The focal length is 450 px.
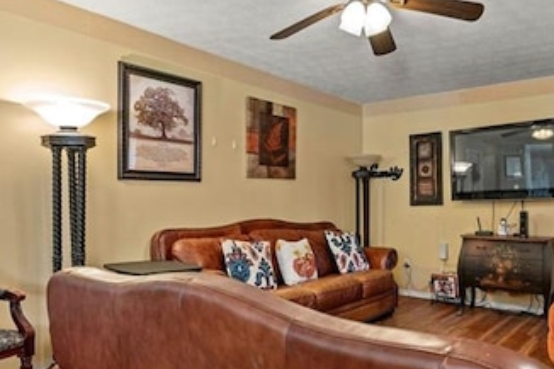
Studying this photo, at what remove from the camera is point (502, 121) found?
4.46 m

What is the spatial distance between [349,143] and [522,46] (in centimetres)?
241

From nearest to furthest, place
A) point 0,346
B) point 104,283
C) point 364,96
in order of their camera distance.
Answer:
point 104,283
point 0,346
point 364,96

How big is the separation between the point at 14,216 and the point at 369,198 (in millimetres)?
3676

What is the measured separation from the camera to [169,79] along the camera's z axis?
148 inches

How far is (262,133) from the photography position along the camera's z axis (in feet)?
14.6

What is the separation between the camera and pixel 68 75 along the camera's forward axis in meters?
3.27

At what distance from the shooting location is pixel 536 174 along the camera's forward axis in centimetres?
405

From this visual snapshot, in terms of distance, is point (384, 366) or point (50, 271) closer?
point (384, 366)

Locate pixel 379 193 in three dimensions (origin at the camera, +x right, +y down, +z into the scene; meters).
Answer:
(1.30, 0.11, 5.49)

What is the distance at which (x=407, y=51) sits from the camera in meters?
3.70

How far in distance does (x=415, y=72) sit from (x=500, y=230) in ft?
5.92

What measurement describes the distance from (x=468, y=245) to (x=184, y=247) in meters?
2.67

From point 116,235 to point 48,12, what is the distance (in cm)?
149

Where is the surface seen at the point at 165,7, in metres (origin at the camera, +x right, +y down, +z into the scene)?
(-0.68, -1.14, 3.15)

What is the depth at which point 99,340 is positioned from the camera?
4.17ft

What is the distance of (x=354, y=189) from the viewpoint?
18.0 feet

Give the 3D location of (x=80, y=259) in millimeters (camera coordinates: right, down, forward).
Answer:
(-1140, 456, 2961)

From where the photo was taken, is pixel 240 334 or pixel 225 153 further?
pixel 225 153

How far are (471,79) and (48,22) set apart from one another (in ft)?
11.7

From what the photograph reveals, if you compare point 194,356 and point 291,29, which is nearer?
point 194,356

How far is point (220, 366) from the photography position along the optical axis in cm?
92

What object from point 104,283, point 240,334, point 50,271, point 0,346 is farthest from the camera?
point 50,271
